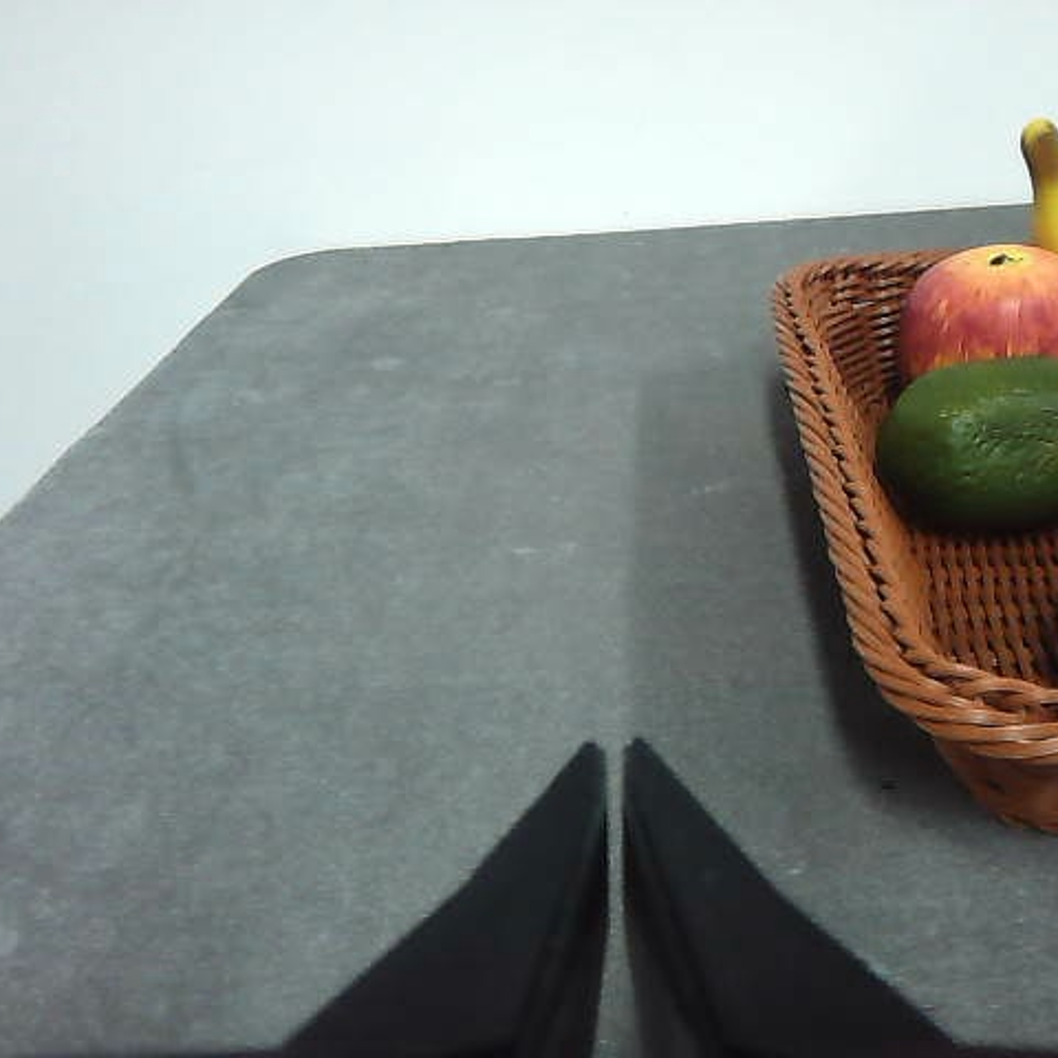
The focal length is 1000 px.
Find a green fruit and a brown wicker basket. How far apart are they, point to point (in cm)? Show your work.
Green fruit: pixel (1008, 441), depth ≈ 31.5 cm
Brown wicker basket: pixel (948, 611), depth ≈ 31.1 cm
Difference across the image ≈ 5.7 cm
Depth difference = 31.5 − 31.1 = 0.4 cm
Straight-line distance = √(difference across the image² + depth difference²) = √(5.7² + 0.4²) = 5.7 cm
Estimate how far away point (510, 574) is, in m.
0.361
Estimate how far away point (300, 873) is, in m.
0.256
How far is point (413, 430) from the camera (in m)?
0.465
